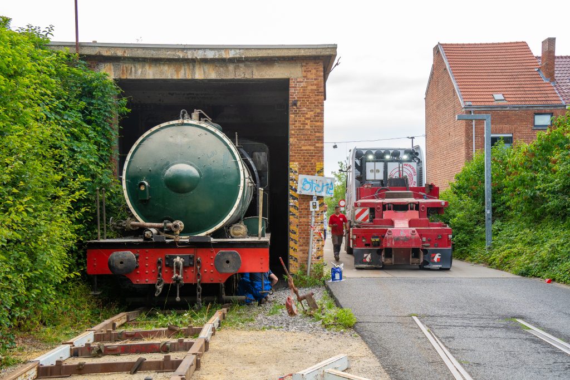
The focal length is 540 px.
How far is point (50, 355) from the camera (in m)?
4.988
